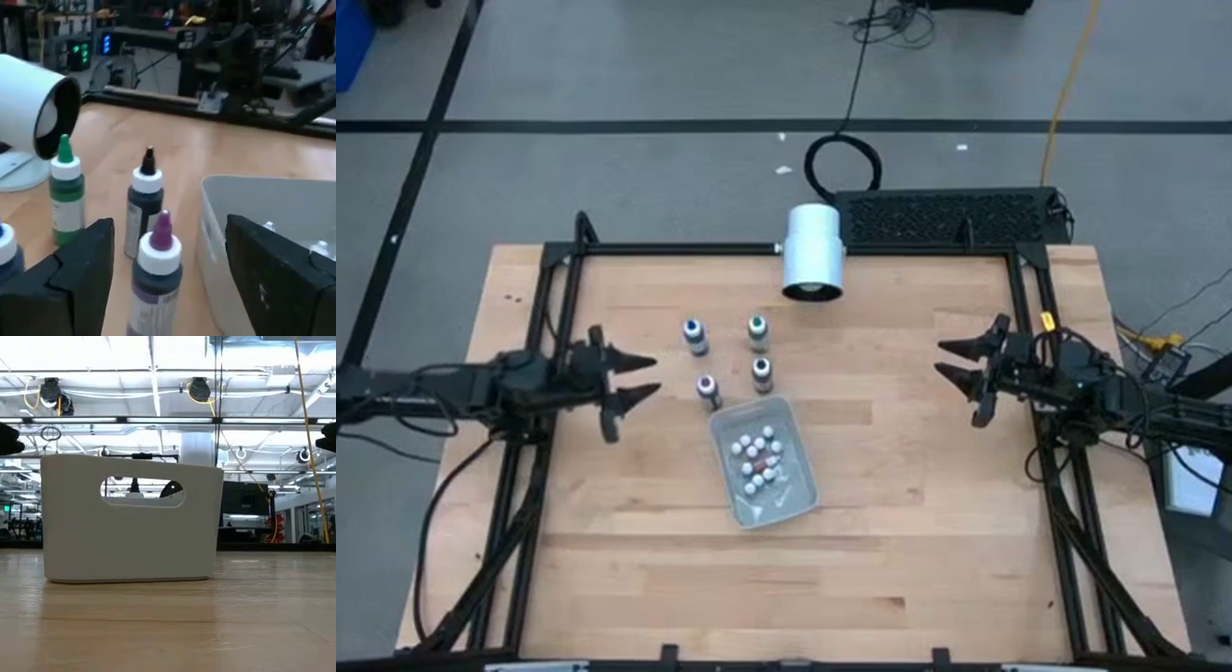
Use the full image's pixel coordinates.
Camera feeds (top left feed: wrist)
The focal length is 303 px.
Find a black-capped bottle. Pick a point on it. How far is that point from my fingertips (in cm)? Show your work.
Where the fingertips would meet: at (167, 223), depth ≈ 11.0 cm
Black-capped bottle: at (145, 198), depth ≈ 27.6 cm
Ahead = object depth - fingertip depth = 27.6 - 11.0 = 16.6 cm
Right of the fingertips ≈ -0.5 cm
Down from the fingertips ≈ 0.6 cm
Total distance = √(ahead² + right² + down²) = √(16.6² + (-0.5)² + 0.6²) = 16.6 cm
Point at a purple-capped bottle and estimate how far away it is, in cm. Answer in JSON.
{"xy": [159, 258], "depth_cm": 18.2}
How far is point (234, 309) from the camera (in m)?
0.22
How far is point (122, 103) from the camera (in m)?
0.77
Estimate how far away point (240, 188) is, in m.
0.32
